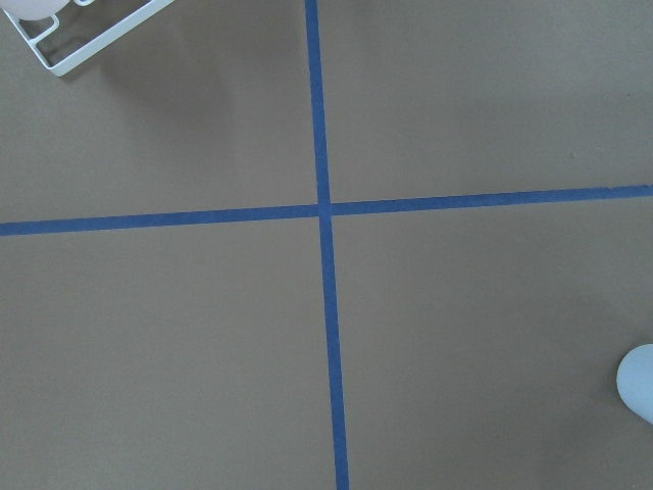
i need the depth for point <134, 191>
Measure in mm. 376 mm.
distance from camera to point <548, 305>? Measure in mm. 383 mm.
how far away is point <30, 230> from the camera in this shot
Measure in mm. 372 mm.
How far does point <639, 453> lie from the point of view of this shot? Measure in mm. 380 mm.
Camera-to-point <523, 27> range? Measure in mm. 391 mm.
What's the camera depth reading for point <420, 124>? Measure in mm. 385 mm.
Give the depth of point <101, 257> relative to the camera. Measure in mm. 373 mm.
